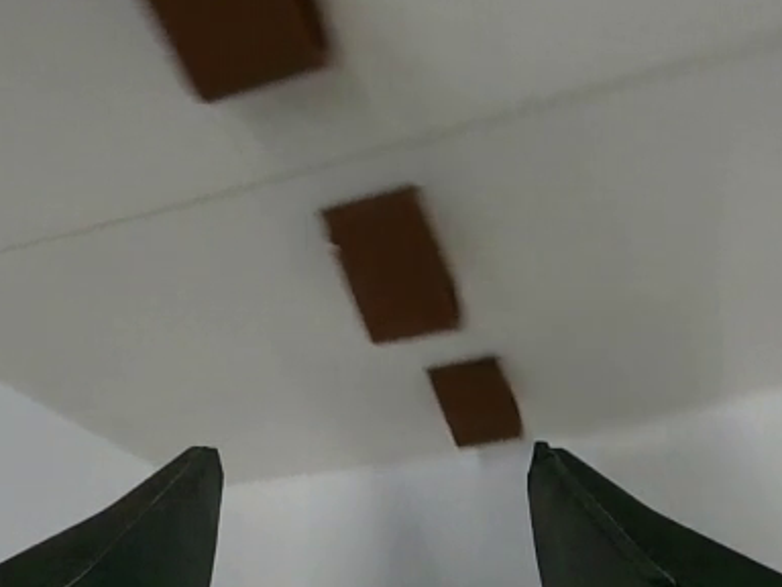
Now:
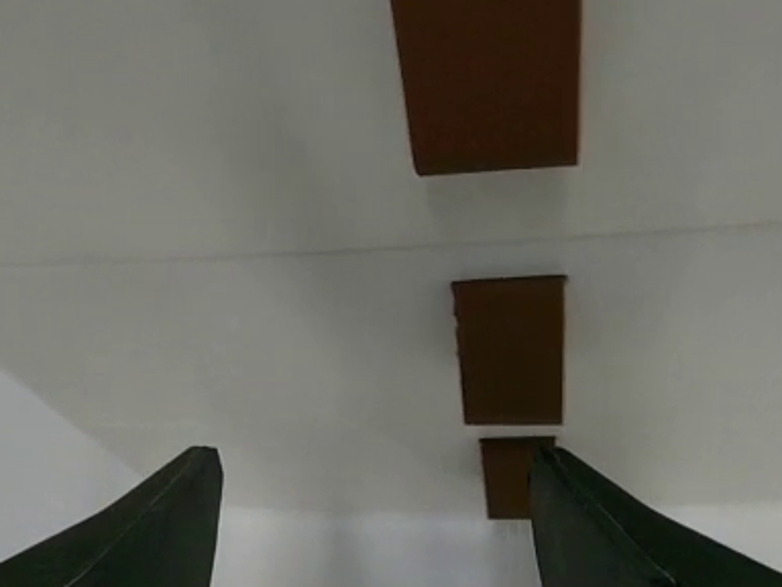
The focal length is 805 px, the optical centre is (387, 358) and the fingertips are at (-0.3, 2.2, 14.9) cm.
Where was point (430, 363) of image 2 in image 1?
[336, 300]
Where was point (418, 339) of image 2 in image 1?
[311, 275]
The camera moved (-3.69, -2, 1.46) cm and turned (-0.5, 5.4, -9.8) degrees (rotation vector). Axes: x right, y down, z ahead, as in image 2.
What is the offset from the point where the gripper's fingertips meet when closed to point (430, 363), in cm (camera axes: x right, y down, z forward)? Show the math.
Match in image 1: (336, 300)
Lens distortion: small
With the camera's turn undone = (336, 300) rotated by (0.5, -5.4, 9.8) degrees = (271, 278)
Parallax in x = 271 - 430 = -159 px
Pixels from centre = 271 - 387 = -116 px
Depth = (focal length · move right - pixels from centre · move ahead) / parallax = (805 · (-3.69) - (-116) · 1.46) / (-159) = (-2970.45 - (-169.36)) / (-159) = -2801.09 / (-159) = 17.6 cm
Right of the camera = (x - centre x) · depth / focal length = (430 - 387) · 17.6 / 805 = 0.9 cm
Down from the camera = (y - centre y) · depth / focal length = (363 - 358) · 17.6 / 805 = 0.1 cm
Offset = (right, down, depth) - fingertips = (0.9, 0.1, 17.6) - (-0.3, 2.2, 14.9) = (1.2, -2.1, 2.7) cm
Between the fingers? no
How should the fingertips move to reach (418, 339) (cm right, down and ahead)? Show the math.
Match in image 1: (311, 275)
Lens distortion: small
With the camera's turn undone = (311, 275) rotated by (0.5, -5.4, 9.8) degrees = (250, 248)
Parallax in x = 250 - 418 = -168 px
Pixels from centre = 250 - 387 = -137 px
Depth = (focal length · move right - pixels from centre · move ahead) / parallax = (805 · (-3.69) - (-137) · 1.46) / (-168) = (-2970.45 - (-200.02)) / (-168) = -2770.43 / (-168) = 16.5 cm
Right of the camera = (x - centre x) · depth / focal length = (418 - 387) · 16.5 / 805 = 0.6 cm
Down from the camera = (y - centre y) · depth / focal length = (339 - 358) · 16.5 / 805 = -0.4 cm
Offset = (right, down, depth) - fingertips = (0.6, -0.4, 16.5) - (-0.3, 2.2, 14.9) = (0.9, -2.6, 1.6) cm
Between the fingers? no
